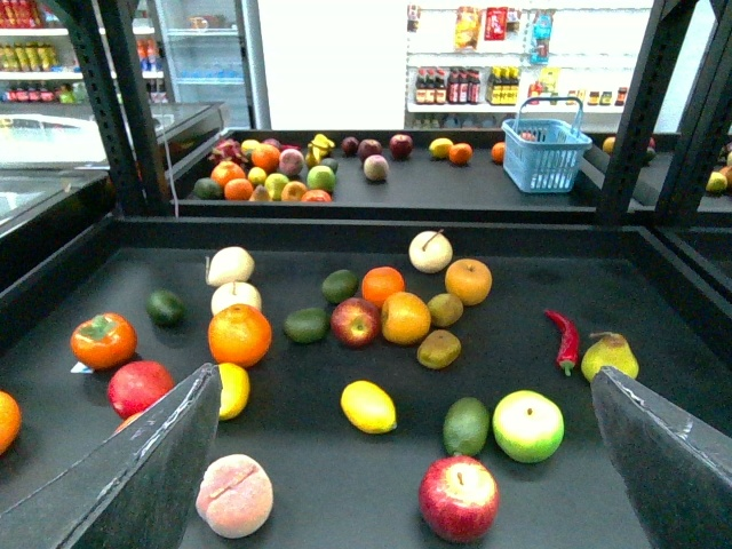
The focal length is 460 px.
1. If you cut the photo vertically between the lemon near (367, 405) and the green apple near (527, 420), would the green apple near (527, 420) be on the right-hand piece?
Yes.
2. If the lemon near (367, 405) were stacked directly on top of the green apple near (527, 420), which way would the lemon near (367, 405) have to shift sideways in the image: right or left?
Right.
